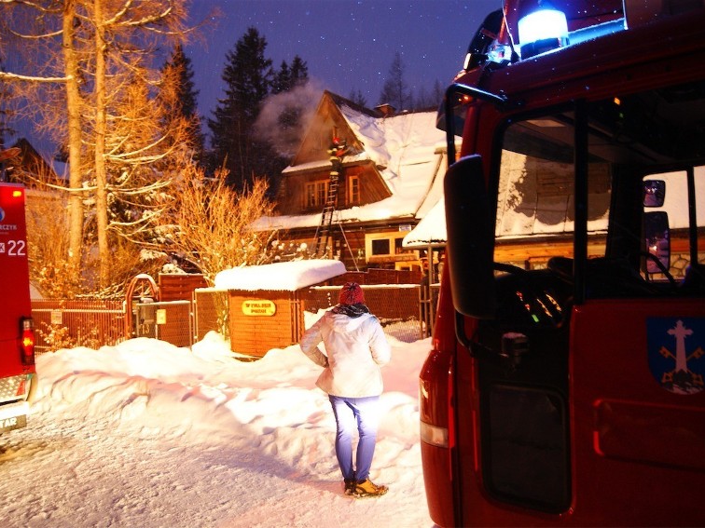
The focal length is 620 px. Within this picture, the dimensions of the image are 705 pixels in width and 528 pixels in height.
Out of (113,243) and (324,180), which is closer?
(113,243)

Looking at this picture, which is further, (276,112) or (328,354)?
(276,112)

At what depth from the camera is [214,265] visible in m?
18.0

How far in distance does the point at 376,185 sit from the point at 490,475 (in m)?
27.4

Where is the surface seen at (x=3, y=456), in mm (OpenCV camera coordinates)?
(-3702, 2047, 6577)

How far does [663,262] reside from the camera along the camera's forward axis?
3.06 m

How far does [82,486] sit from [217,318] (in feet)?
33.9

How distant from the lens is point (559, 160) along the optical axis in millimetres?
2657

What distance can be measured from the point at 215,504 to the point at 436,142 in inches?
1024

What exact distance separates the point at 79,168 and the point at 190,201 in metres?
3.50

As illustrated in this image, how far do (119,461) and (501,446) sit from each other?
4943mm

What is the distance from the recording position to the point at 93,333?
14953 millimetres

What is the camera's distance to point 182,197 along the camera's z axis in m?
20.0

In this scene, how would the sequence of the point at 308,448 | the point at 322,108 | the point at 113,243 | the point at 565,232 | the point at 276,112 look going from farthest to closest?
the point at 276,112, the point at 322,108, the point at 113,243, the point at 308,448, the point at 565,232

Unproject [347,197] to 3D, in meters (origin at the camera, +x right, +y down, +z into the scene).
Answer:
(-0.25, -3.32, 30.90)

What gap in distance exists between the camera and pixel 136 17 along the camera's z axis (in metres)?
18.4

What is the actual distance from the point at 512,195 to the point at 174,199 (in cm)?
1867

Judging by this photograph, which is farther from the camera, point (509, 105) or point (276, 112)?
point (276, 112)

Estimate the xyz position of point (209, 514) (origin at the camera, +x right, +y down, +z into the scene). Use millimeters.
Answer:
(-1109, 1944, 4787)

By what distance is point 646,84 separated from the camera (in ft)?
7.52

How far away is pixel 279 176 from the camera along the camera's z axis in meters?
50.9

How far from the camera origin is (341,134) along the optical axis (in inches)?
1212

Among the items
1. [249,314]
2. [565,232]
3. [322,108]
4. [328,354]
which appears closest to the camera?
[565,232]
